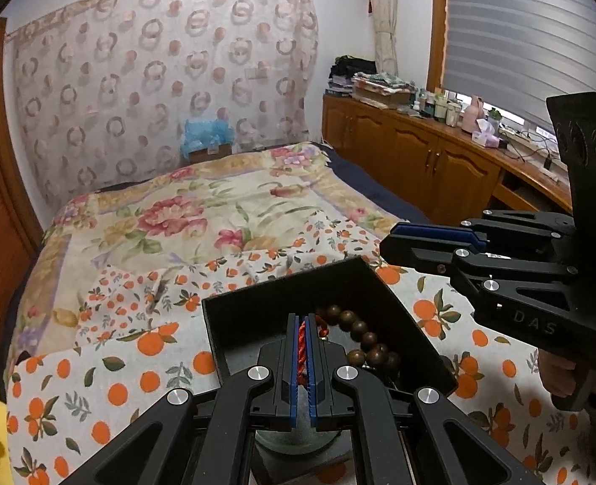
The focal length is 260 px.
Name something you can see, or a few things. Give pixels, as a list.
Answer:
- orange-print cloth [90, 375]
- red cord [301, 342]

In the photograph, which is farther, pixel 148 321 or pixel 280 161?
pixel 280 161

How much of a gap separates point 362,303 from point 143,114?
1876 millimetres

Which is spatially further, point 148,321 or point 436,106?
point 436,106

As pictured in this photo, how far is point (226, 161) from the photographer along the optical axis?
1176 mm

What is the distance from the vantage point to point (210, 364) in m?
0.18

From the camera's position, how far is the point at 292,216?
2.775 ft

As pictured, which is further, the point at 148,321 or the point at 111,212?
the point at 111,212

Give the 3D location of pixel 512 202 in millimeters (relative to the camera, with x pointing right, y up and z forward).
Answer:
(978, 199, 875)

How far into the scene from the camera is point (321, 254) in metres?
0.56

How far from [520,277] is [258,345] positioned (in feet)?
0.62

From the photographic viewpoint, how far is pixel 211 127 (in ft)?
5.45

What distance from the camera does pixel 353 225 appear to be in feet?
2.65

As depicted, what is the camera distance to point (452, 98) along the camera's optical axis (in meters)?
1.39

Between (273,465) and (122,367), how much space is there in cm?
14.9

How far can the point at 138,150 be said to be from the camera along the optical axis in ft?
4.95

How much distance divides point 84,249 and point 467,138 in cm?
179.7

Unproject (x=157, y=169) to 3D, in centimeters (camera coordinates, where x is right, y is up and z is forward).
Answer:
(-103.7, 54.8, 166.7)
